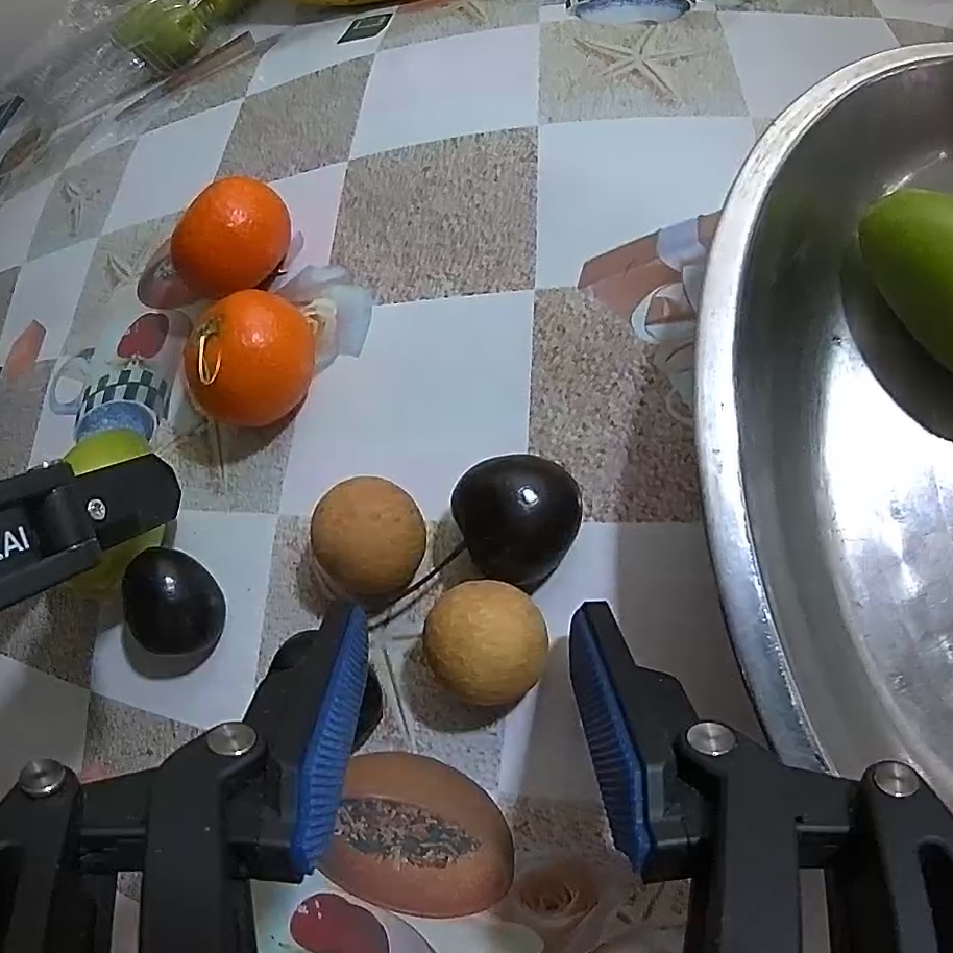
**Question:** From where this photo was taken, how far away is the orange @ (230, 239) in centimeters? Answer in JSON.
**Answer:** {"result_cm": 17.3}

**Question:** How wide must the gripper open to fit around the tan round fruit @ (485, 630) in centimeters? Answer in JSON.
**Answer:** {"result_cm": 2.6}

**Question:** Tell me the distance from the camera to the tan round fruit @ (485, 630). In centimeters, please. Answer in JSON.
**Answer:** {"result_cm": 12.1}

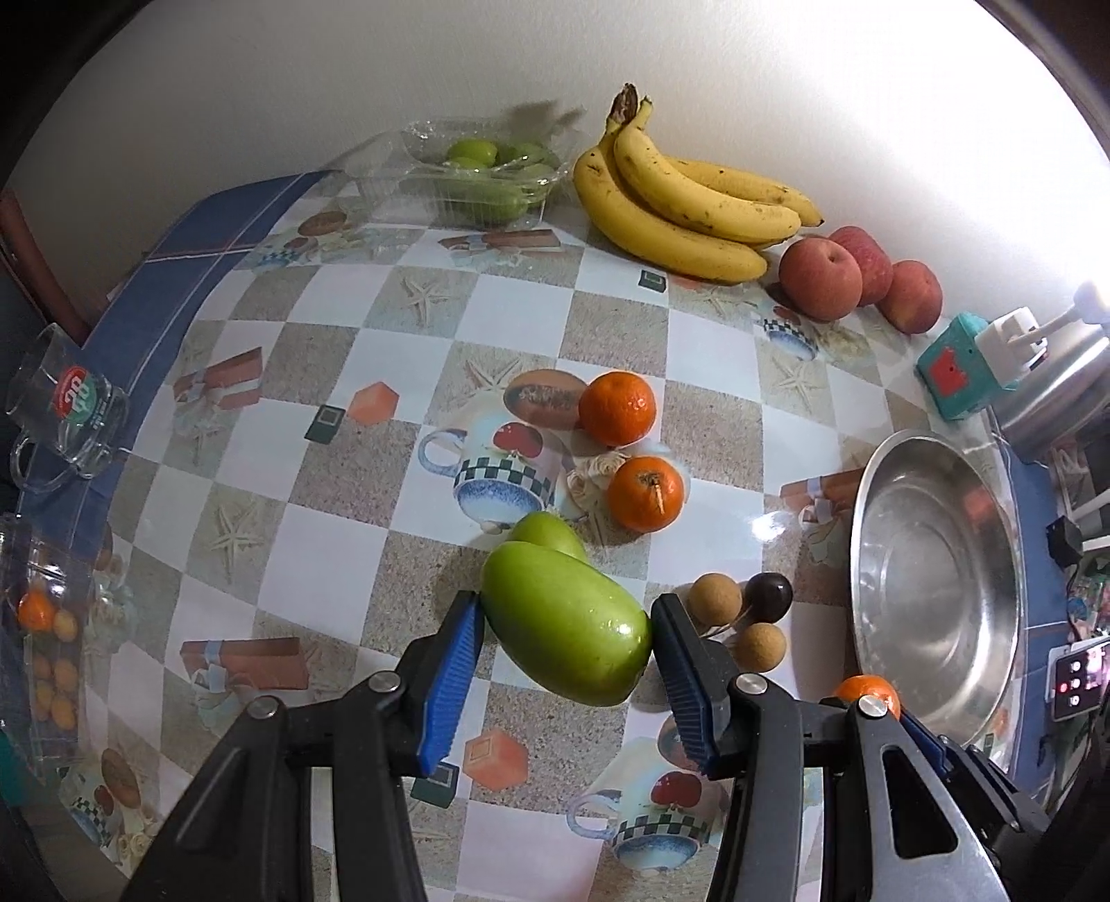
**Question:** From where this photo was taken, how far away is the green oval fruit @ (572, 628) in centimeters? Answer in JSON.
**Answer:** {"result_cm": 10.3}

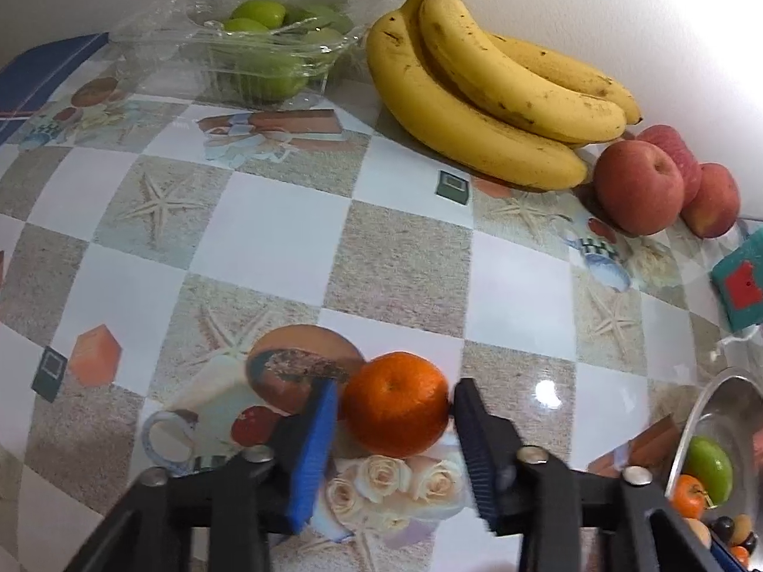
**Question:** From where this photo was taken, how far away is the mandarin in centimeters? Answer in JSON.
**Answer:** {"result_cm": 11.7}

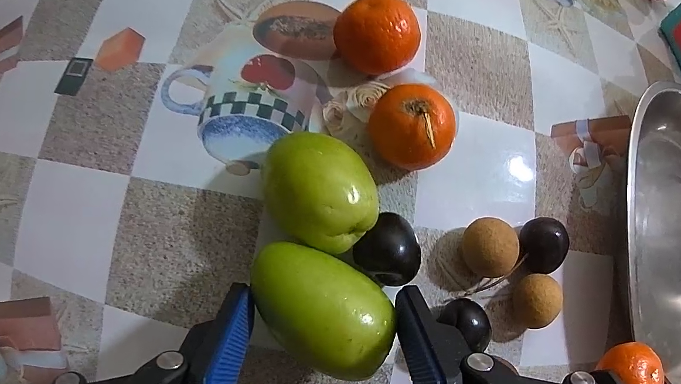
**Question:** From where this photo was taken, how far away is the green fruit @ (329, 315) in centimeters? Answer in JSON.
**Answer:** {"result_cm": 10.3}

